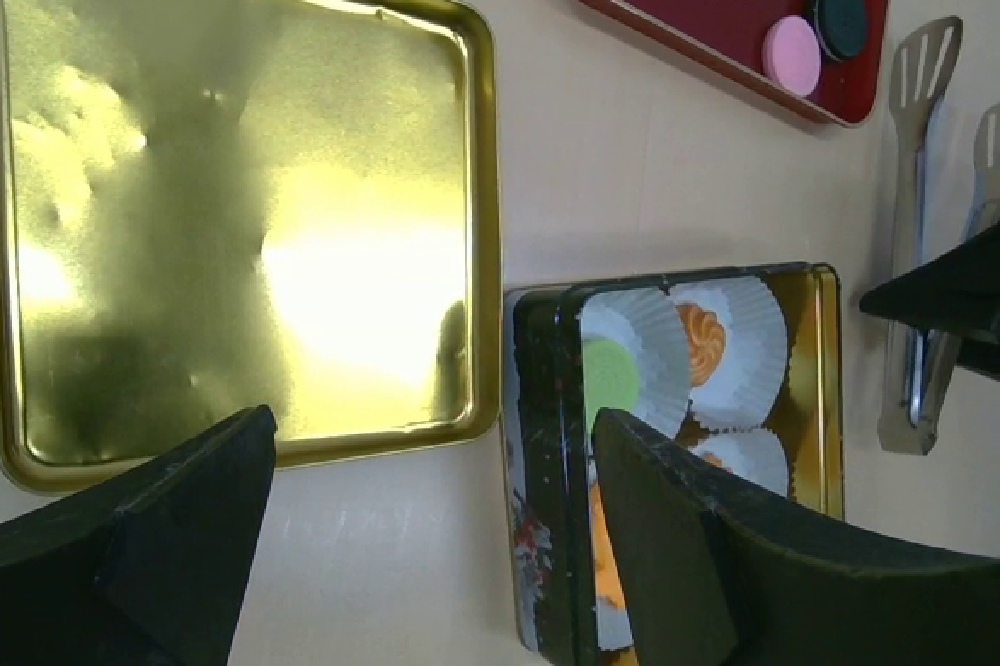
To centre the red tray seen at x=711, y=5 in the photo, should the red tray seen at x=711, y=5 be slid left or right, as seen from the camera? Left.
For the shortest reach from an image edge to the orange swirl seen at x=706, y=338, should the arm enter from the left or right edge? Right.
